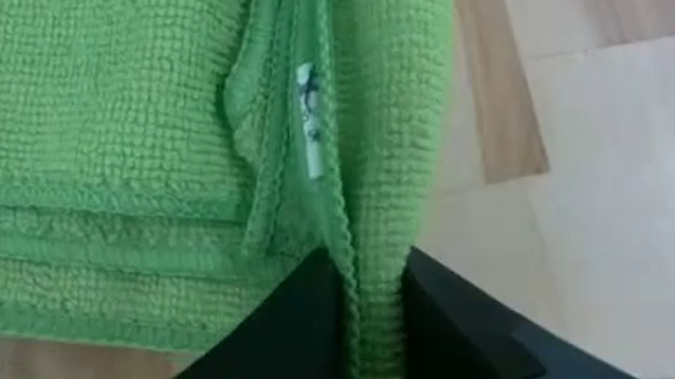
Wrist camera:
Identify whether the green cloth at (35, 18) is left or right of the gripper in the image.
left
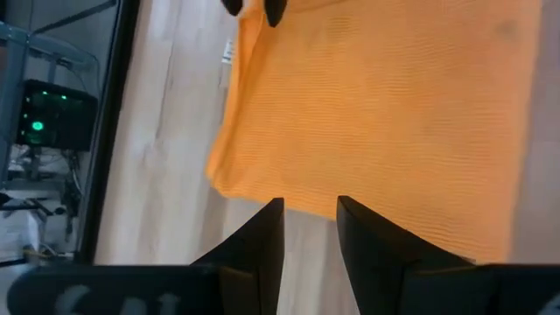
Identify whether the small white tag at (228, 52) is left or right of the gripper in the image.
left
